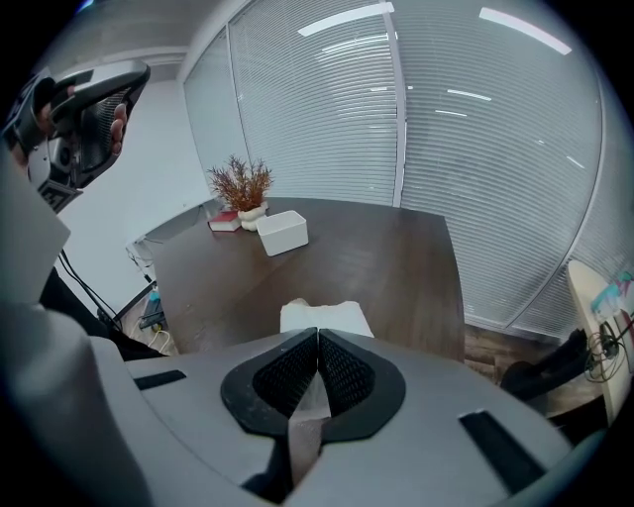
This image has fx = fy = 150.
From the camera, how far is pixel (210,259)?
=> 0.448 m
Is pixel (413,152) nearer the camera than pixel (276,297), or is it the reverse?
=> pixel (276,297)
Along the viewing direction, how far away is pixel (390,281)?
=> 0.293 m
So how far is pixel (390,281) from pixel (224,133)?
=> 1.735 m
Is it more than 0.16 m from the camera to pixel (301,265)? Return a boolean.
=> true
what is distance of pixel (224,133) to the camera
=> 1.041 m
the camera and pixel (409,183) more than 0.3 m apart? Return a boolean.
=> true
Please compute the straight-line distance between pixel (276,297) and pixel (413,152).
=> 0.789 m
